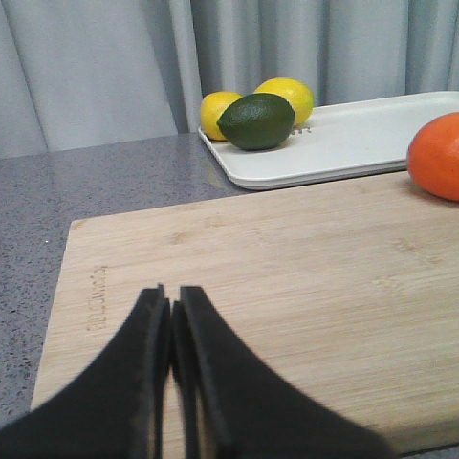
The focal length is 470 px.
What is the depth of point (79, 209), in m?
0.452
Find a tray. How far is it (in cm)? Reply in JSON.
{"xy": [361, 138], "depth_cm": 55.1}
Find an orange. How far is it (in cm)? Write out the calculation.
Pixel: (445, 156)
Endpoints: (441, 116), (441, 198)
Size in the image = 198 - 116 = 82 px
Actual size ≈ 6.0 cm
Distance = focal length × actual size / size in the image = 470 × 6.0 / 82 = 34.4 cm
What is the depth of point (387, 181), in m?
0.387
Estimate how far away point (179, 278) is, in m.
0.279
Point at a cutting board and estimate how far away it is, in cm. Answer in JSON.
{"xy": [267, 288], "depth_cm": 26.0}
